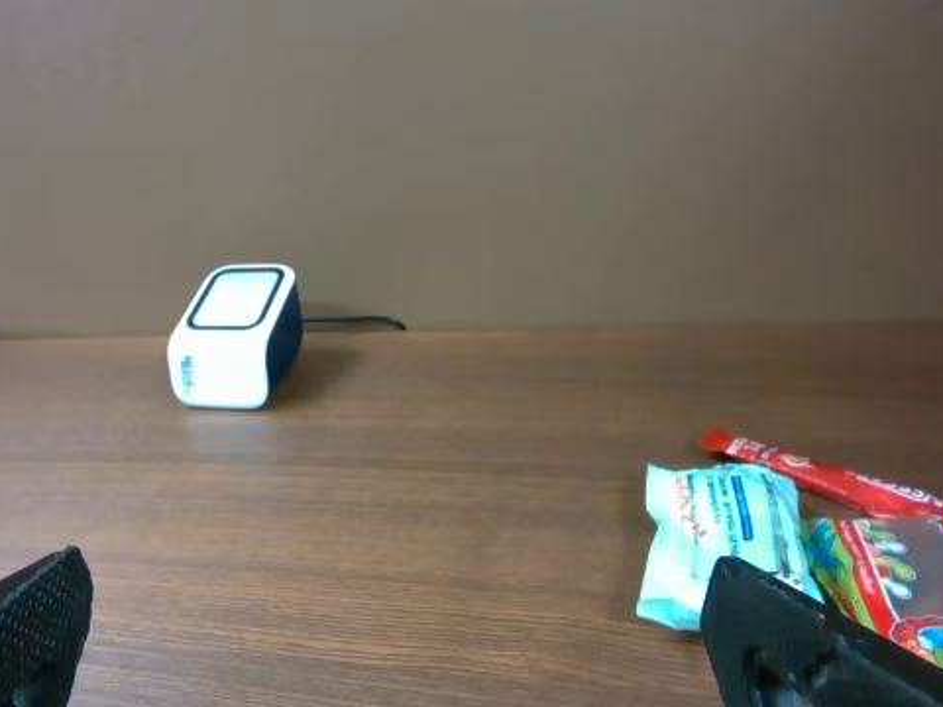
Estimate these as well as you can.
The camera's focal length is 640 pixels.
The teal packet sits 29.9 centimetres from the gripper's fingertips.
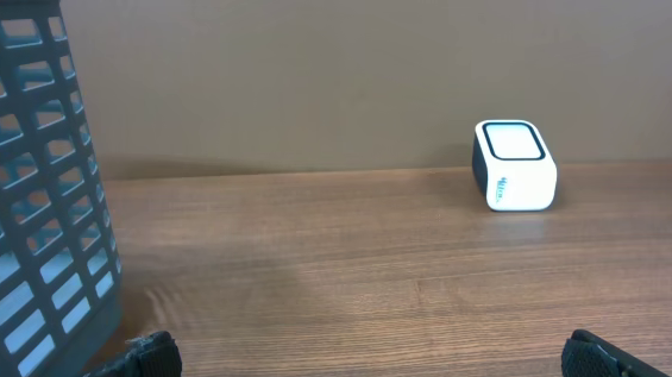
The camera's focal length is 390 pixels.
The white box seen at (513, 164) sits 43.9 centimetres from the gripper's fingertips.
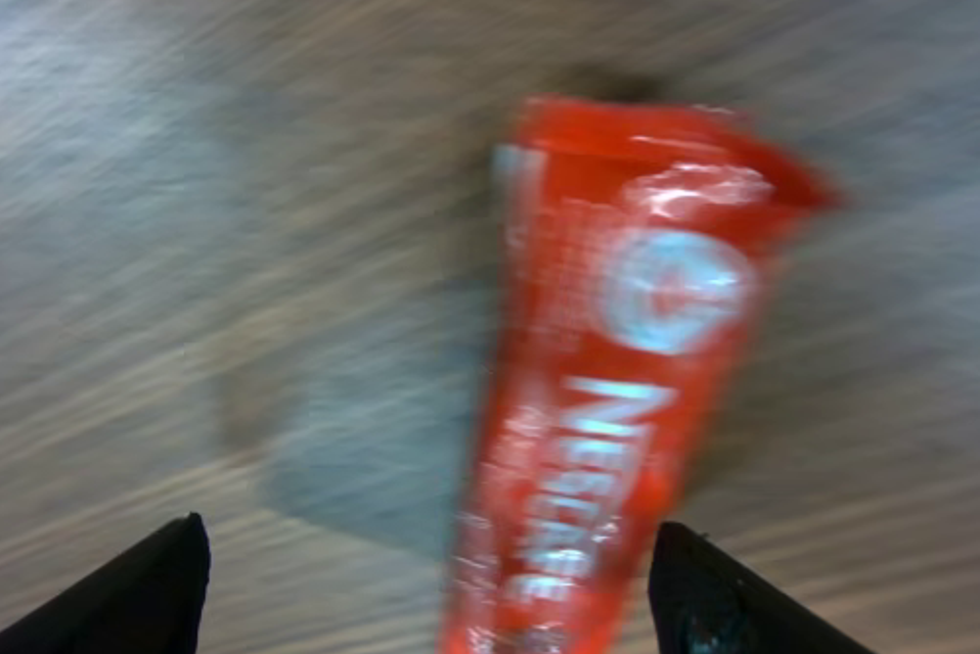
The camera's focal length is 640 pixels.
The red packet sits 6.0 centimetres from the gripper's fingertips.
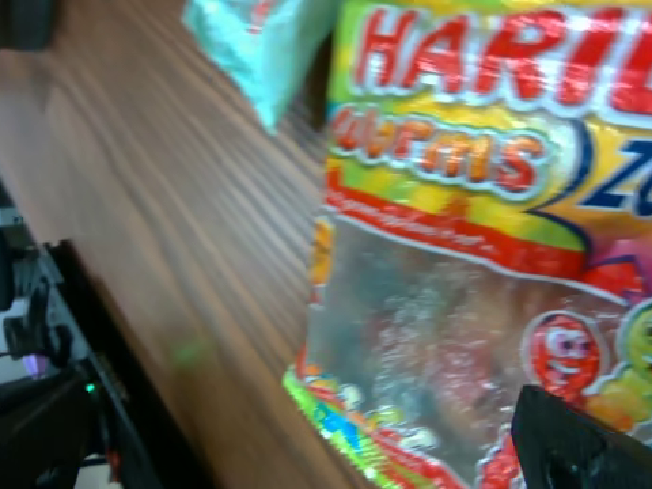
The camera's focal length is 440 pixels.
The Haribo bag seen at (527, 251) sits 6.1 centimetres from the gripper's fingertips.
